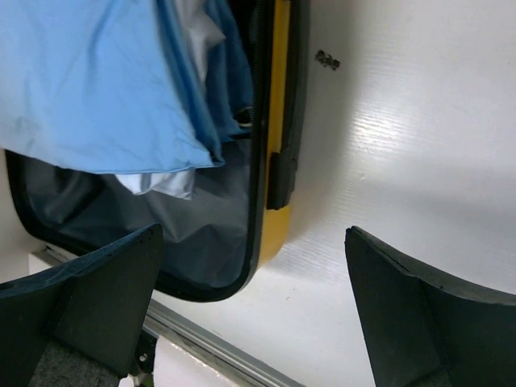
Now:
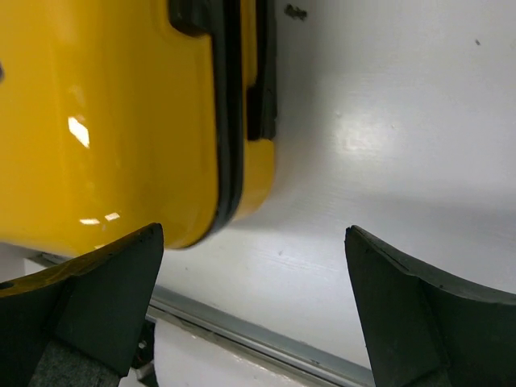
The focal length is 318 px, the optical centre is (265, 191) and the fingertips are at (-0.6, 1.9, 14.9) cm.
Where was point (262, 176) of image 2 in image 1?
[277, 233]
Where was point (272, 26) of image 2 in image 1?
[302, 83]
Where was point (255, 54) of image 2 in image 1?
[283, 118]
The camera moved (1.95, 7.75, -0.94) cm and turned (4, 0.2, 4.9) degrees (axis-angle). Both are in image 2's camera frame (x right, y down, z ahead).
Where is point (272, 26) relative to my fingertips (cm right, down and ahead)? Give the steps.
Match in image 1: (302, 83)
Lens distortion: small
Without the rotation = (302, 83) rotated by (-4, -0.2, -4.9) degrees = (292, 105)
Shift in y = 105 - 26 = 79 px
Pixels from centre = 105 - 191 = -86 px
Depth = (focal length * move down - pixels from centre * move ahead) / shift = (318 * 7.75 - (-86) * (-0.94)) / 79 = (2464.5 - 80.84) / 79 = 2383.66 / 79 = 30.2 cm
Right of the camera = (x - centre x) * depth / focal length = (272 - 265) * 30.2 / 318 = 0.7 cm
Down from the camera = (y - centre y) * depth / focal length = (26 - 191) * 30.2 / 318 = -15.7 cm
Offset = (right, down, depth) - fingertips = (0.7, -15.7, 30.2) - (-0.6, 1.9, 14.9) = (1.3, -17.6, 15.3) cm
Between the fingers? no
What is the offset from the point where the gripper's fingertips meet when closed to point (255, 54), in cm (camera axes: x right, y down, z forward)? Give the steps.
Match in image 1: (283, 118)
Lens distortion: small
Without the rotation = (283, 118) rotated by (-4, -0.2, -4.9) degrees = (276, 140)
Shift in y = 140 - 54 = 86 px
Pixels from centre = 140 - 191 = -51 px
Depth = (focal length * move down - pixels from centre * move ahead) / shift = (318 * 7.75 - (-51) * (-0.94)) / 86 = (2464.5 - 47.94) / 86 = 2416.56 / 86 = 28.1 cm
Right of the camera = (x - centre x) * depth / focal length = (255 - 265) * 28.1 / 318 = -0.9 cm
Down from the camera = (y - centre y) * depth / focal length = (54 - 191) * 28.1 / 318 = -12.1 cm
Offset = (right, down, depth) - fingertips = (-0.9, -12.1, 28.1) - (-0.6, 1.9, 14.9) = (-0.3, -14.0, 13.2) cm
Between the fingers? no
